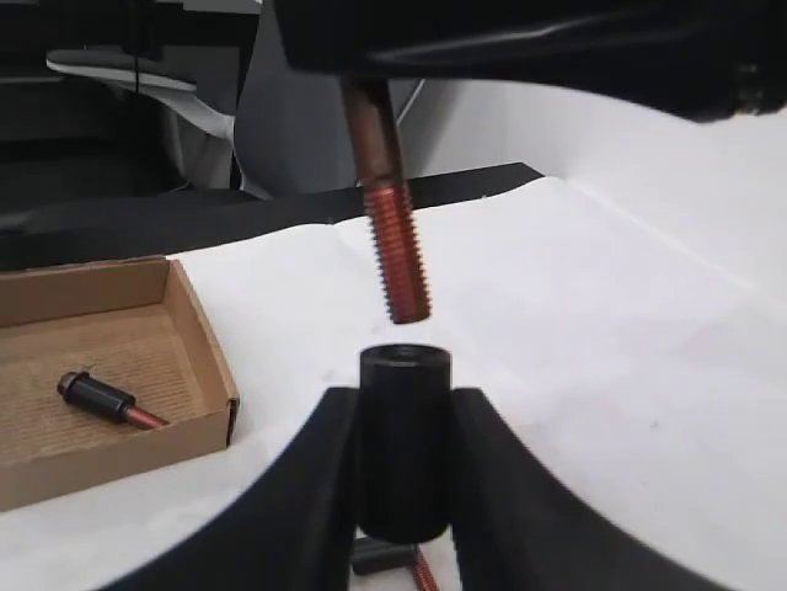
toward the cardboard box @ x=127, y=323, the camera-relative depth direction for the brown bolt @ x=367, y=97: farther
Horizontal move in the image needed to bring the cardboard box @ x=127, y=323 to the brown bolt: right.
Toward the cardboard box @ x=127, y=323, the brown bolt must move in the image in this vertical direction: down.
